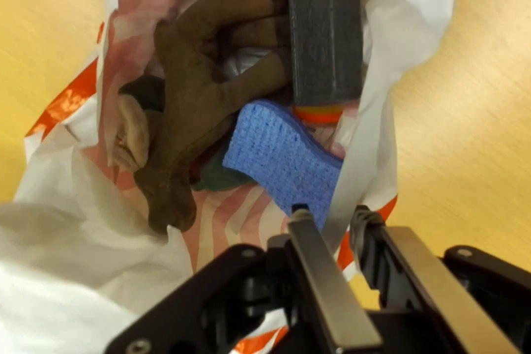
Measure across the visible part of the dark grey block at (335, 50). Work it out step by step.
Physical size: about 5.0 cm
Edge pixels: (292, 53), (362, 49)
Apparent size = sqrt((362 - 292)^2 + (53 - 49)^2) = 70 px
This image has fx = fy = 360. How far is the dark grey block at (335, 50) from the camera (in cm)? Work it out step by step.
Depth = focal length * physical size / apparent size = 360 * 5.0 / 70 = 25.7 cm
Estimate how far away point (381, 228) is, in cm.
14.4
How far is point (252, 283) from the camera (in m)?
0.112
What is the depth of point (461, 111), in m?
0.332
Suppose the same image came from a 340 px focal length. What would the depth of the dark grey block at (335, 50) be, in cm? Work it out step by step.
Depth = focal length * physical size / apparent size = 340 * 5.0 / 70 = 24.3 cm
